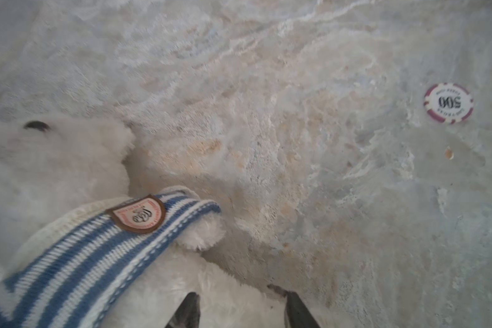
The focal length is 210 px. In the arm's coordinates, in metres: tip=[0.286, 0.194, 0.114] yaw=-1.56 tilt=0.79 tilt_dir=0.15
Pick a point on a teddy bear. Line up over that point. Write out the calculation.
Teddy bear: pixel (28, 169)
Where the gripper would land: (244, 290)
Gap right in the image ~ -0.136 m
Gap up in the image ~ 0.071 m
Image right, in the arm's axes = (cos(yaw), sin(yaw)) = (cos(-1.56), sin(-1.56)) = (0.011, -1.000)
Image up, in the arm's axes = (-sin(yaw), cos(yaw)) = (1.000, 0.011)
Move = gap right * image right + gap up * image up = -0.136 * (0.011, -1.000) + 0.071 * (1.000, 0.011) = (0.070, 0.137) m
Goal = tip + move = (0.286, 0.194) + (0.070, 0.137) = (0.356, 0.331) m
Distance to move = sqrt(0.070**2 + 0.137**2) = 0.154 m
Lined up before moving (within 0.02 m)? 0.154 >= 0.02, so no
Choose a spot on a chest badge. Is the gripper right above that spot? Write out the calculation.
Chest badge: pixel (139, 214)
Where the gripper would land: (244, 290)
Gap right in the image ~ -0.071 m
Gap up in the image ~ 0.046 m
Image right, in the arm's axes = (cos(yaw), sin(yaw)) = (cos(-1.56), sin(-1.56)) = (0.011, -1.000)
Image up, in the arm's axes = (-sin(yaw), cos(yaw)) = (1.000, 0.011)
Move = gap right * image right + gap up * image up = -0.071 * (0.011, -1.000) + 0.046 * (1.000, 0.011) = (0.045, 0.072) m
Goal = tip + move = (0.286, 0.194) + (0.045, 0.072) = (0.331, 0.266) m
Distance to move = sqrt(0.045**2 + 0.072**2) = 0.085 m
Lined up (within 0.02 m)? 0.085 >= 0.02, so no
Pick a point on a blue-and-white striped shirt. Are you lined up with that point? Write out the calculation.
Blue-and-white striped shirt: pixel (77, 258)
Where the gripper would land: (244, 290)
Gap right in the image ~ -0.094 m
Gap up in the image ~ 0.020 m
Image right, in the arm's axes = (cos(yaw), sin(yaw)) = (cos(-1.56), sin(-1.56)) = (0.011, -1.000)
Image up, in the arm's axes = (-sin(yaw), cos(yaw)) = (1.000, 0.011)
Move = gap right * image right + gap up * image up = -0.094 * (0.011, -1.000) + 0.020 * (1.000, 0.011) = (0.019, 0.094) m
Goal = tip + move = (0.286, 0.194) + (0.019, 0.094) = (0.305, 0.288) m
Distance to move = sqrt(0.019**2 + 0.094**2) = 0.096 m
Lined up (within 0.02 m)? 0.096 >= 0.02, so no
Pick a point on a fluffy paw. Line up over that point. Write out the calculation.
Fluffy paw: pixel (205, 237)
Where the gripper would land: (244, 290)
Gap right in the image ~ -0.029 m
Gap up in the image ~ 0.032 m
Image right, in the arm's axes = (cos(yaw), sin(yaw)) = (cos(-1.56), sin(-1.56)) = (0.011, -1.000)
Image up, in the arm's axes = (-sin(yaw), cos(yaw)) = (1.000, 0.011)
Move = gap right * image right + gap up * image up = -0.029 * (0.011, -1.000) + 0.032 * (1.000, 0.011) = (0.032, 0.029) m
Goal = tip + move = (0.286, 0.194) + (0.032, 0.029) = (0.318, 0.223) m
Distance to move = sqrt(0.032**2 + 0.029**2) = 0.043 m
Lined up before moving (within 0.02 m)? 0.043 >= 0.02, so no
